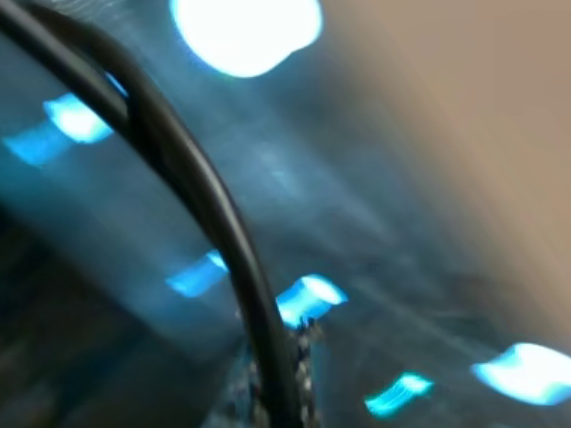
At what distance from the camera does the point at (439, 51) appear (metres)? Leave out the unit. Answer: 0.329
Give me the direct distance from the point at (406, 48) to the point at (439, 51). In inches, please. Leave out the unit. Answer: 0.9
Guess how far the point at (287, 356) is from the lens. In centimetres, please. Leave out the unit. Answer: 7.8
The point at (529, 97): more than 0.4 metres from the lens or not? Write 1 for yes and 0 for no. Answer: 0
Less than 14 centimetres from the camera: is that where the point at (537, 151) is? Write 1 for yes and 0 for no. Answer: 0
